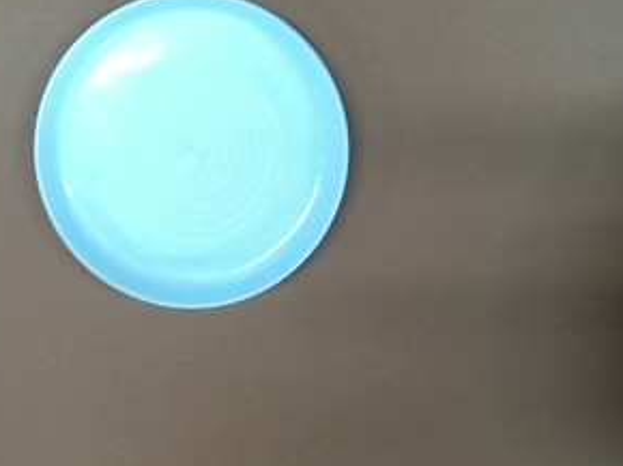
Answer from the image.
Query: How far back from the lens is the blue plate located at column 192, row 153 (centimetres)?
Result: Looks like 50.5cm.
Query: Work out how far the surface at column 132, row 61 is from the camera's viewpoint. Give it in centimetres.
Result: 49.1cm from the camera.
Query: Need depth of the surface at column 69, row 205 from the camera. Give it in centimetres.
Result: 50.2cm, roughly.
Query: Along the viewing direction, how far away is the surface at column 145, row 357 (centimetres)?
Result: It's 53.0cm away.
